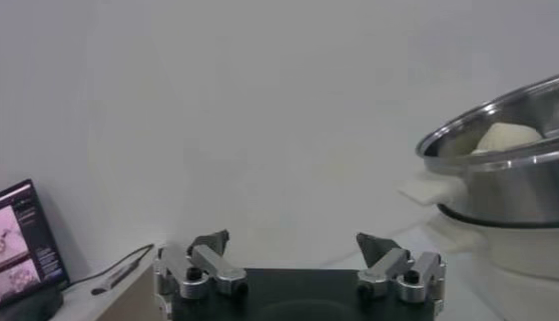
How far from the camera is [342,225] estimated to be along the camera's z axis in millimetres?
728

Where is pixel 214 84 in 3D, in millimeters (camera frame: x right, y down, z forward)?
(-139, -163, 707)

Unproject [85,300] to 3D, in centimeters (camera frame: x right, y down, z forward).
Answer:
(-31.9, 23.0, 54.1)

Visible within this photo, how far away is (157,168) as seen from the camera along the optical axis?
736 mm

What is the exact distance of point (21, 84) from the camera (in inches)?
28.86

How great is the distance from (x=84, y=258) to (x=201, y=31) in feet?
1.926

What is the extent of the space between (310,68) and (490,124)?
1.176 feet

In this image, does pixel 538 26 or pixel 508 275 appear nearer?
pixel 508 275

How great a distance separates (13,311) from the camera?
53.8cm

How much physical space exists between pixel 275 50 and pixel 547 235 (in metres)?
0.564

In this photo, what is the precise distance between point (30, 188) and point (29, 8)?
399mm

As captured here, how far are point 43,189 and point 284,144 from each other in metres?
0.565

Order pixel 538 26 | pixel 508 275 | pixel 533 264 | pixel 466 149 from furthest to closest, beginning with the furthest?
pixel 538 26, pixel 466 149, pixel 508 275, pixel 533 264

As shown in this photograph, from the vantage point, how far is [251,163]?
72.3 centimetres

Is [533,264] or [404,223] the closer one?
[533,264]

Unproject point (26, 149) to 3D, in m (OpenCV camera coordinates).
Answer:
(-0.579, -0.025, 0.749)

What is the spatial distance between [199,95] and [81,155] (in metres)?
0.306

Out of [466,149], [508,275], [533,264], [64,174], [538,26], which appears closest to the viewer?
[533,264]

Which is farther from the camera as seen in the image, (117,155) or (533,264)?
(117,155)

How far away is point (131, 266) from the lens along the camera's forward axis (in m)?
0.592

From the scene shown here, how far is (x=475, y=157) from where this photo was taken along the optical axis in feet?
0.958

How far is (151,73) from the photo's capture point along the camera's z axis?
71.3 centimetres

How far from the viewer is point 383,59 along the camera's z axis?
68.1 centimetres
